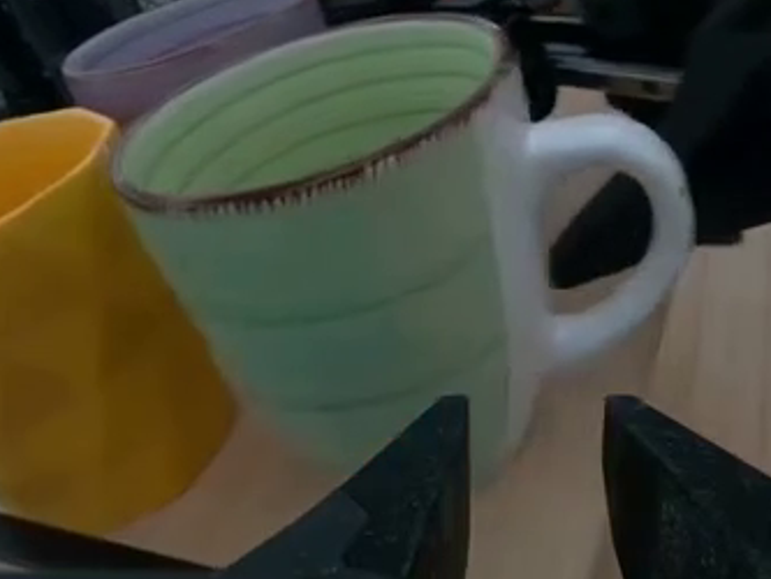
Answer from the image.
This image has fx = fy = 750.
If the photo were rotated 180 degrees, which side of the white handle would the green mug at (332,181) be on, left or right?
Right.
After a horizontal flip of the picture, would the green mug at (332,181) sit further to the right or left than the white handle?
Right.
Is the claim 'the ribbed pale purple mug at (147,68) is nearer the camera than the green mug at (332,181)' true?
No.
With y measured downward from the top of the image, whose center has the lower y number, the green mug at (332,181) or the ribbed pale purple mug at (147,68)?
The ribbed pale purple mug.
